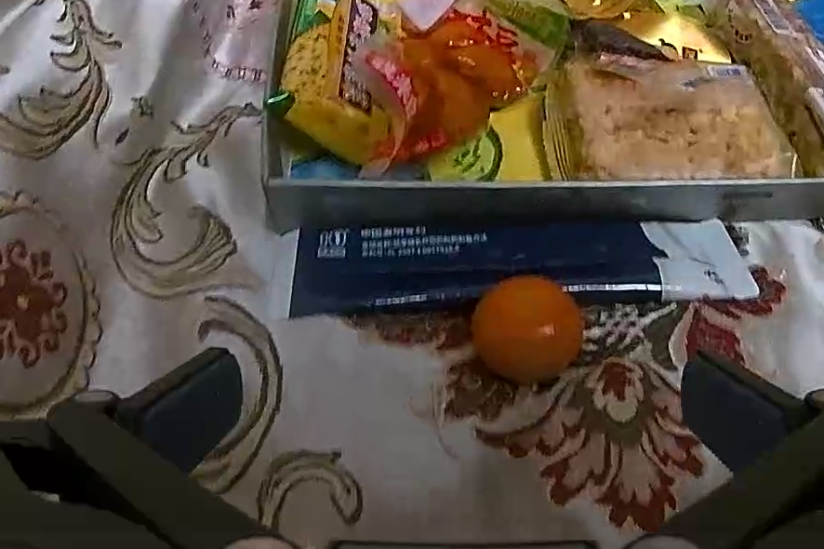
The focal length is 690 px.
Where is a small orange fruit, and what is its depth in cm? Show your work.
Position in the image: (528, 328)
Edge pixels: (477, 304), (578, 355)
Size in the image = sqrt((578 - 477)^2 + (355 - 304)^2) = 113 px
Actual size: about 3.5 cm
Depth = focal length * actual size / size in the image = 690 * 3.5 / 113 = 21.4 cm
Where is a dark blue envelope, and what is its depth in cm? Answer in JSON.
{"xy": [458, 262], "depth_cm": 23.7}
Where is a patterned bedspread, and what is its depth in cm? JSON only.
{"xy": [20, 137], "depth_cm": 20.6}
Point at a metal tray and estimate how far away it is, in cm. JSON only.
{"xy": [623, 200], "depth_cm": 24.9}
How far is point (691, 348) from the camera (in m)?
0.215
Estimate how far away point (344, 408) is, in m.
0.192
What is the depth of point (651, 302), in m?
0.228
